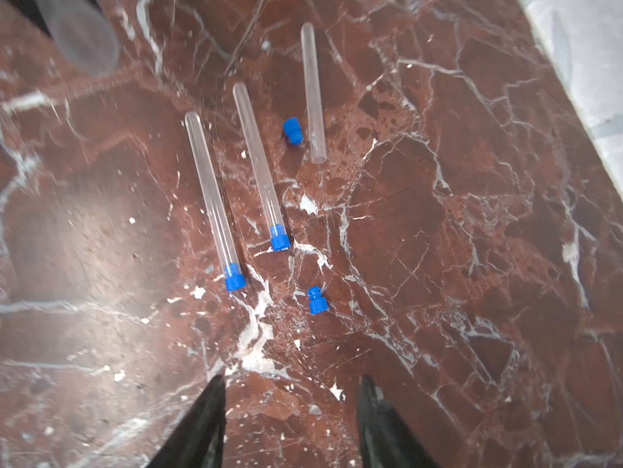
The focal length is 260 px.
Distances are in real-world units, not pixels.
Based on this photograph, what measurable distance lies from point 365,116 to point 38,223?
0.32 m

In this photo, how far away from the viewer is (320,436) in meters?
0.22

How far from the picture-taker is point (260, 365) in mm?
219

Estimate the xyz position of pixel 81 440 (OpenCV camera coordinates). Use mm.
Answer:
(-171, 143, 180)

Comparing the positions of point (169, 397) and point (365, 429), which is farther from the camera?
point (169, 397)

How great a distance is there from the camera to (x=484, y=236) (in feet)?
0.96

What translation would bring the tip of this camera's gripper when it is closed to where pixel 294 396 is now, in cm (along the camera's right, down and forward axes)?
(-0.8, 7.6, 12.5)

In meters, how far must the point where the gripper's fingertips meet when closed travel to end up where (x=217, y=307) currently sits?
0.15

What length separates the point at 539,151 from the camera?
33.5cm

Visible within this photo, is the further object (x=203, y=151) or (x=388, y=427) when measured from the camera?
(x=203, y=151)

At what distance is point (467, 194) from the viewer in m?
0.30

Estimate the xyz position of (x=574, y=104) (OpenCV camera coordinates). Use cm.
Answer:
(33.2, -15.3, 36.6)

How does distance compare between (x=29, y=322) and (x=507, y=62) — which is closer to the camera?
(x=29, y=322)

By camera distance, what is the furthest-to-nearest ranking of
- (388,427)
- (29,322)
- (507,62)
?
1. (507,62)
2. (29,322)
3. (388,427)

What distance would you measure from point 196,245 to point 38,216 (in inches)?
5.17

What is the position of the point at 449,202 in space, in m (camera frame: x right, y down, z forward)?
(0.145, -0.031, 0.293)

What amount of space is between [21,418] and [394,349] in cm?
29.8

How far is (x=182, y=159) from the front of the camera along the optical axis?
23.8 cm

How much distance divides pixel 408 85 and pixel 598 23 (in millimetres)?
260

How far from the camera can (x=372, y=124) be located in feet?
0.96

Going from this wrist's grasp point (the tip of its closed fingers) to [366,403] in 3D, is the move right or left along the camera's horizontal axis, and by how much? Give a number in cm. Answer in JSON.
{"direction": "right", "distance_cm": 2.6}

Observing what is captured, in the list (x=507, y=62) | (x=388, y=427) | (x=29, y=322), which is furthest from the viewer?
(x=507, y=62)

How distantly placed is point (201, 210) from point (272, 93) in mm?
137

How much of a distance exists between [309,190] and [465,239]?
17.0cm

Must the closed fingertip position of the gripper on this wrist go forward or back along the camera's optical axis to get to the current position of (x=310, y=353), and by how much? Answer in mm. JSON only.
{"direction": "forward", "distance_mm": 135}

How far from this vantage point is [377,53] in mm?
314

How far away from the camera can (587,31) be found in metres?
0.37
